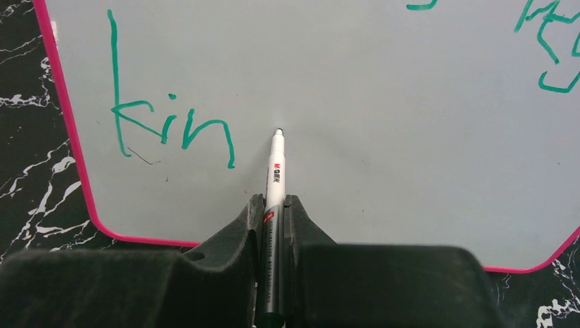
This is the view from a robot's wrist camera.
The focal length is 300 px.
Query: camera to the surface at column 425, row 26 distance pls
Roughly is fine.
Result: 17 centimeters
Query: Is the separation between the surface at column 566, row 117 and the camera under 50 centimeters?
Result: yes
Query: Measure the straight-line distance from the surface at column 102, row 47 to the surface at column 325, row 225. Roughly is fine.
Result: 20 centimeters
